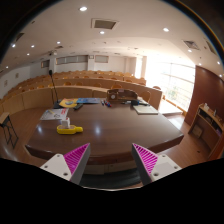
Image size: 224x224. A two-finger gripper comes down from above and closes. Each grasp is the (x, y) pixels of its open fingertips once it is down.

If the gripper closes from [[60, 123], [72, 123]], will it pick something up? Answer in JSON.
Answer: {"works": true}

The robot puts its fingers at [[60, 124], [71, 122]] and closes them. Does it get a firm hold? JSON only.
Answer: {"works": true}

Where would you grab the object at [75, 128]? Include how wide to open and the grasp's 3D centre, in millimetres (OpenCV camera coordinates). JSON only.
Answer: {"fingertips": [[60, 124], [71, 123]], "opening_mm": 80, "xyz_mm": [-289, 77, 488]}

